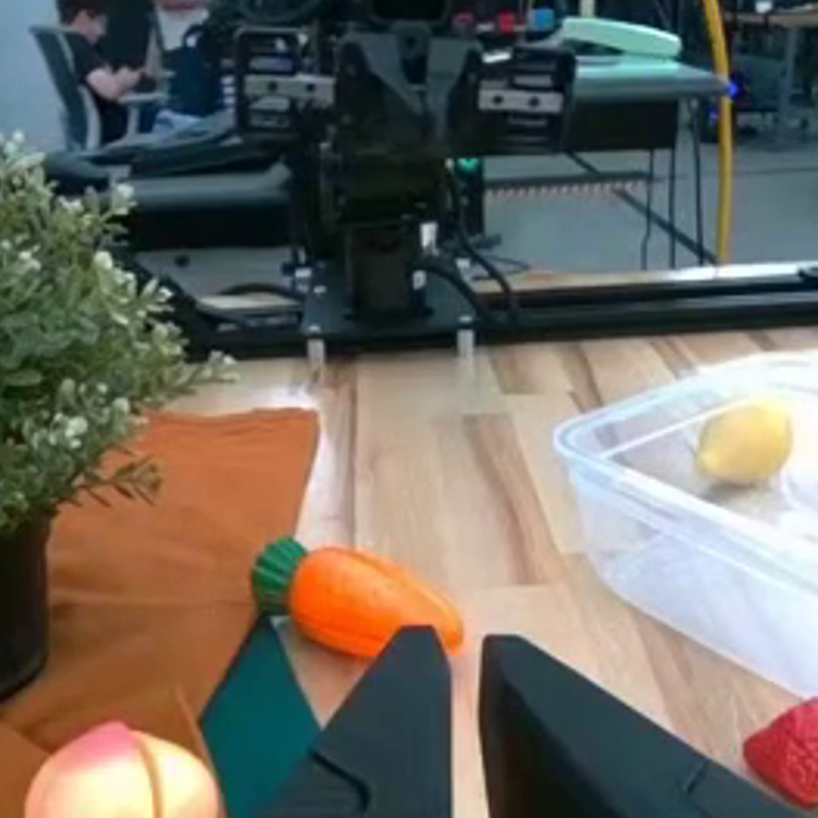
Give me the width of the lemon, please. Give it in inches. A rough figure will do.
2 in
Which one's nearer, the orange toy carrot or the lemon?
the orange toy carrot
How distant is the orange toy carrot seen at 346,592 from the lemon seen at 748,433, in inches? A rough figure will do.
9 in
